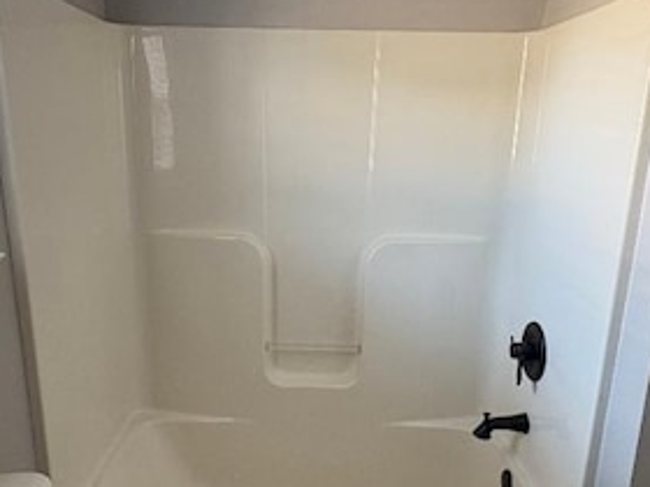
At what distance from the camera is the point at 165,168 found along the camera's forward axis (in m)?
2.17

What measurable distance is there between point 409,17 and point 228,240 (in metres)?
0.99

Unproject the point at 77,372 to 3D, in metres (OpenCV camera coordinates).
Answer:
(-0.69, 0.36, 1.64)

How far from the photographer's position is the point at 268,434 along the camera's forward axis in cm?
228

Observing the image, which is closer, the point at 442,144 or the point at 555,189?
the point at 555,189

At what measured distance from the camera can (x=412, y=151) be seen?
218 centimetres

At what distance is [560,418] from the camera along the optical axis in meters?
1.65

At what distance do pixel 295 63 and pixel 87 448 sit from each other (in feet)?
4.60

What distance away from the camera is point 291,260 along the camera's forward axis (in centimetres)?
224

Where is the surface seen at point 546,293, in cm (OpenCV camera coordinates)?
(65, 15, 180)

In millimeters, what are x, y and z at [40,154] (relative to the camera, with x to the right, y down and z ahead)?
(-678, -207, 1437)

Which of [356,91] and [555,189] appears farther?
[356,91]

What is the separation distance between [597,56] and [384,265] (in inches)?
38.5

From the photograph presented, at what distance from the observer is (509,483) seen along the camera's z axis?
185cm

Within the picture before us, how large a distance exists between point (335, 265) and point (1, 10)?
1.34 metres

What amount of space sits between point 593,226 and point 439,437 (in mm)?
1078

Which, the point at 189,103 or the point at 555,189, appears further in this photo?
the point at 189,103

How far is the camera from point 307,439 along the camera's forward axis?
2.29m

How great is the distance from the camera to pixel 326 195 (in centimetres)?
220

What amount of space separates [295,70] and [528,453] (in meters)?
1.46

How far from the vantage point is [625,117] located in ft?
4.59
